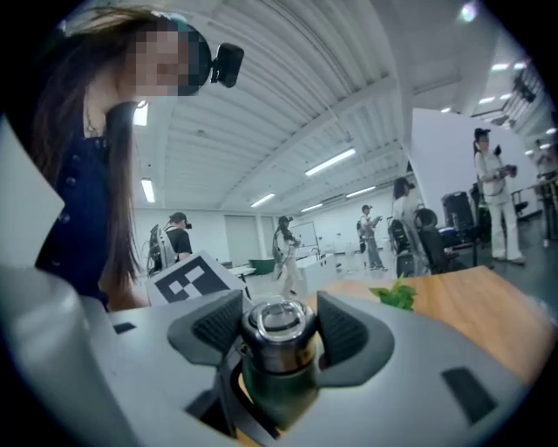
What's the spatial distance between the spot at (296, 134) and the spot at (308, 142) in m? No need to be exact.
0.4
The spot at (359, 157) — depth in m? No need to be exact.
3.0
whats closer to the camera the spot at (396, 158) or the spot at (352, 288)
spot at (352, 288)
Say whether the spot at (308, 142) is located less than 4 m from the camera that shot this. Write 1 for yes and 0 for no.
1
